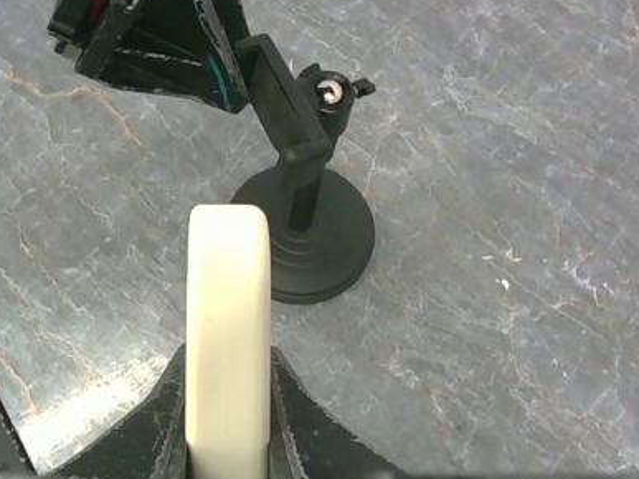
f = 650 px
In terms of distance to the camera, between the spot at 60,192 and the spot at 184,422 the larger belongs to the spot at 60,192.
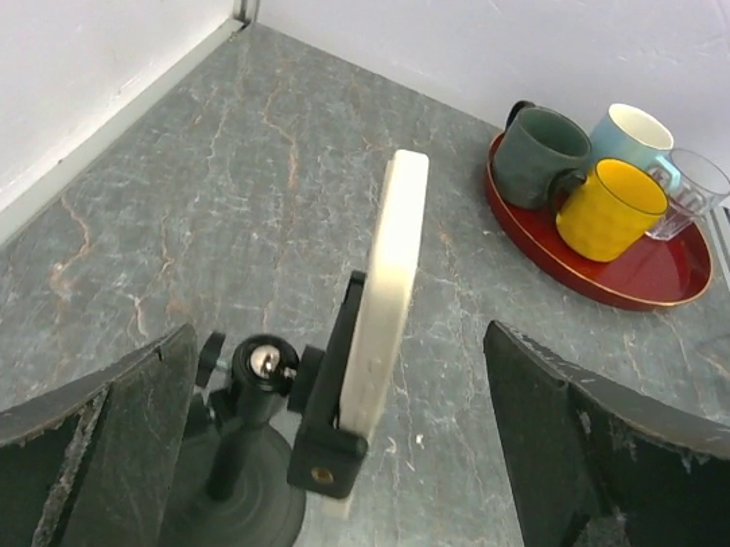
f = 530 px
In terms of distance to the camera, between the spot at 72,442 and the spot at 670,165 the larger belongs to the spot at 670,165.
